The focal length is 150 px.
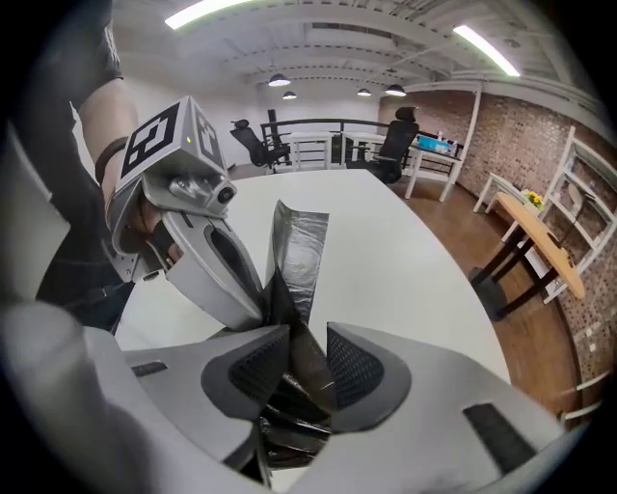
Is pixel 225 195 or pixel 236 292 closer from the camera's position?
pixel 236 292

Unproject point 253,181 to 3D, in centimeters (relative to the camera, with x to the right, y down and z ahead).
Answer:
(-19.6, -23.2, 45.2)

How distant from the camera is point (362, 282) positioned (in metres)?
0.183

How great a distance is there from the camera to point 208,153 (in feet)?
0.304

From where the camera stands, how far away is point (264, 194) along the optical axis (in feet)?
1.228

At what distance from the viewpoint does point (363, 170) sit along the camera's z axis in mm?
482

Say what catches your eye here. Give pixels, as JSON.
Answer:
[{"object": "bag", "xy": [306, 359]}]

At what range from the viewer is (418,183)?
92.57 inches

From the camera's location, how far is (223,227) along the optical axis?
138mm

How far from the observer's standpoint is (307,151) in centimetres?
260.4

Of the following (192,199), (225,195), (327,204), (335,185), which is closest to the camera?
(192,199)

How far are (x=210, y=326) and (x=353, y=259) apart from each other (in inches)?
8.44

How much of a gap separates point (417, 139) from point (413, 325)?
9.683 ft

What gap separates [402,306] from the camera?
0.505 ft

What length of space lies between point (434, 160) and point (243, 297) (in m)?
4.374

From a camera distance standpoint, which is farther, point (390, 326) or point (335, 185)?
point (335, 185)

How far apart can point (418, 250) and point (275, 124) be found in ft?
9.837

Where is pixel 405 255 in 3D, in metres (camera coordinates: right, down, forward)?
(0.151, 0.009, 0.207)
